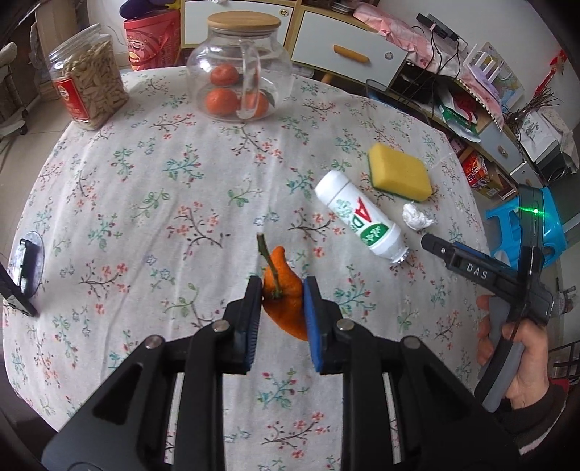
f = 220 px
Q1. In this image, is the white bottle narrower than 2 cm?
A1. no

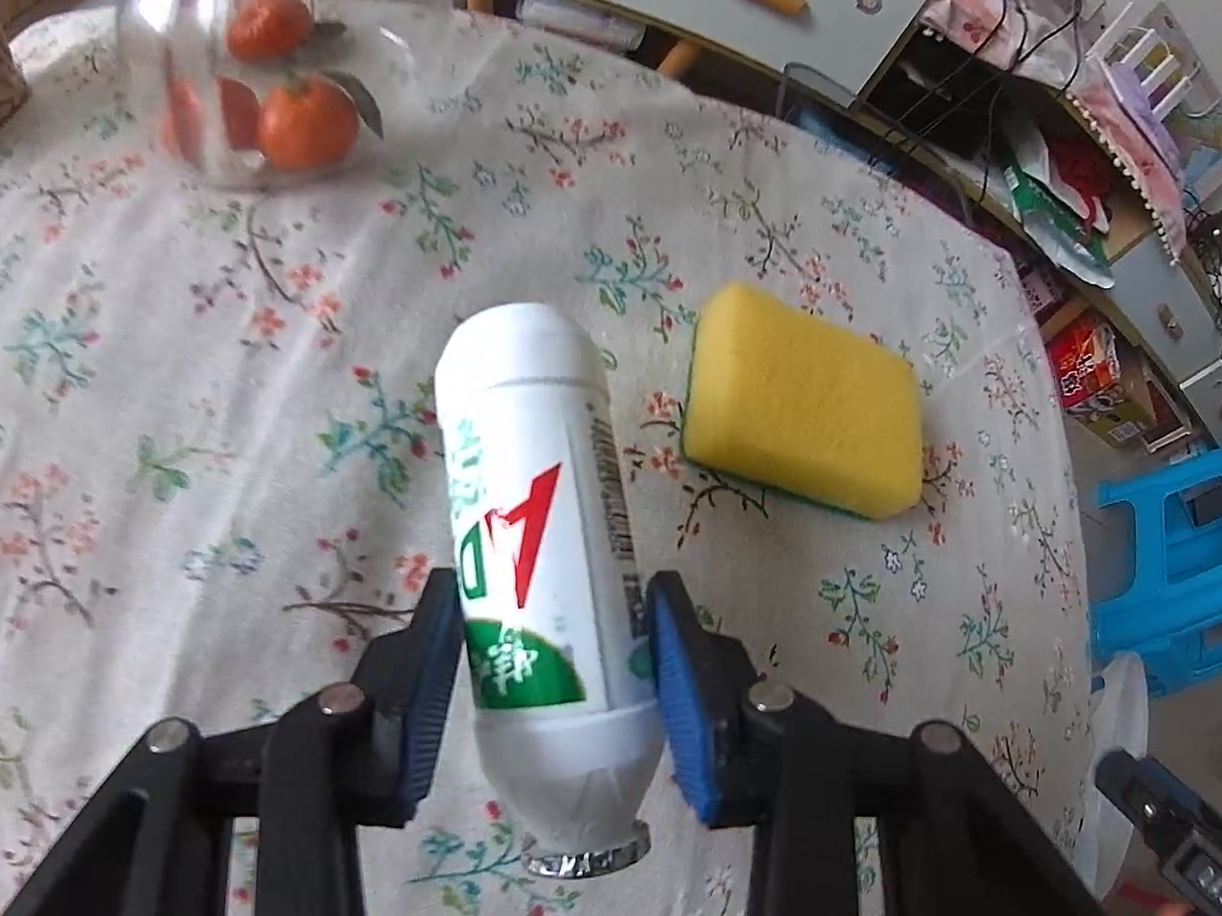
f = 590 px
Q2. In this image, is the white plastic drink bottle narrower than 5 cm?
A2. yes

